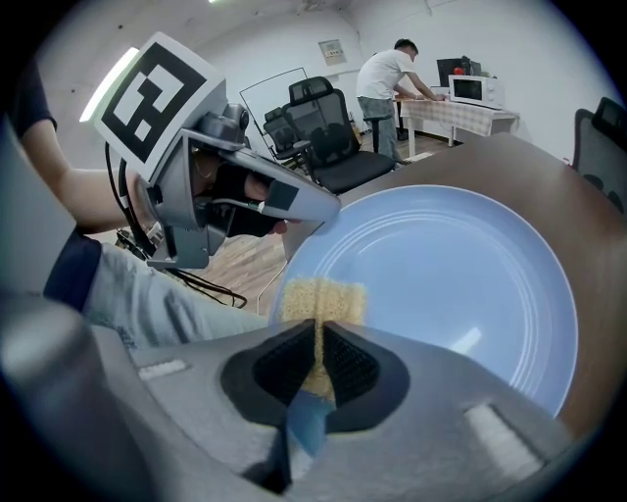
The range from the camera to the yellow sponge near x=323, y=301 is 4.6 inches.
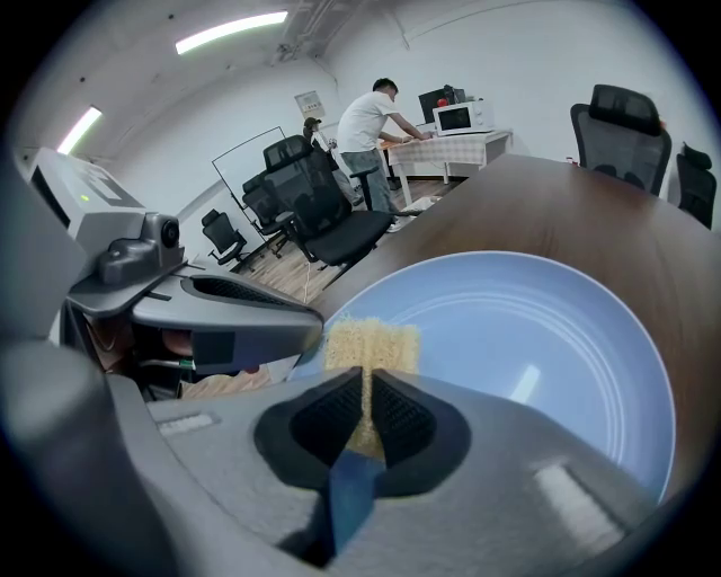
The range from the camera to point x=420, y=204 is 57.5 inches.
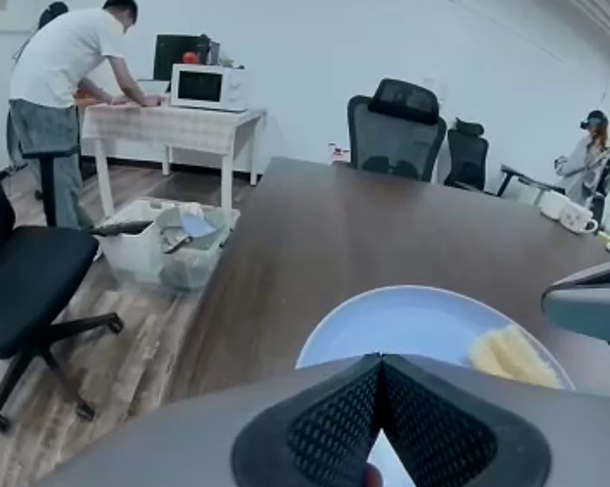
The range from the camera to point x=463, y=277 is 13.6 inches.
